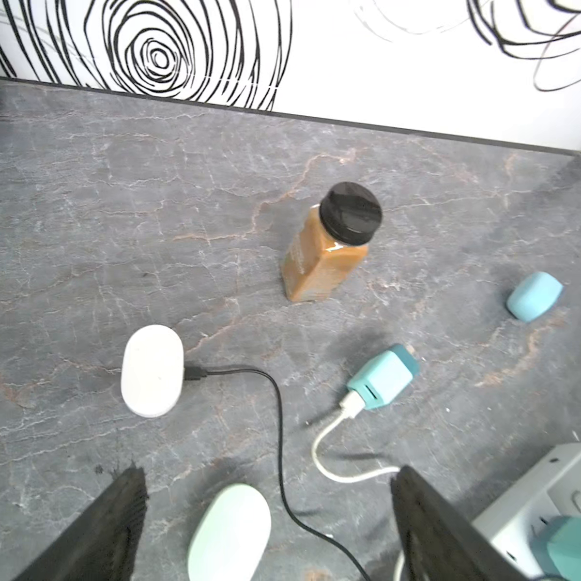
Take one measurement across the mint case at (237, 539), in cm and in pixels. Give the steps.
Real size: about 4.3 cm
Edges: (198, 524), (264, 551)
Size in pixels = sqrt((264 - 198)^2 + (551 - 524)^2) = 71 px
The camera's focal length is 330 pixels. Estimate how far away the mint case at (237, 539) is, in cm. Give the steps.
Distance from the camera = focal length * real size / size in pixels = 330 * 4.3 / 71 = 20.0 cm
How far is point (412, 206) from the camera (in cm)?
39.9
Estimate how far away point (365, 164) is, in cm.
41.0
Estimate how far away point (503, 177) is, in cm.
47.2
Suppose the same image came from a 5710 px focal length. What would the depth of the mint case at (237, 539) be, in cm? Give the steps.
Distance from the camera = focal length * real size / size in pixels = 5710 * 4.3 / 71 = 345.8 cm
